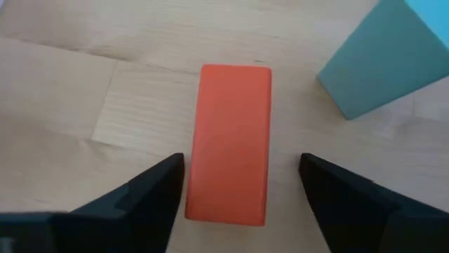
**Sideways and up-down adjustment to point the claw at the mint teal block at [382, 57]?**
Right 4.6 centimetres and up 5.0 centimetres

**Relative to the gripper, how far over to the left or right is the red bar-shaped block at [228, 140]?**
Left 0.9 centimetres

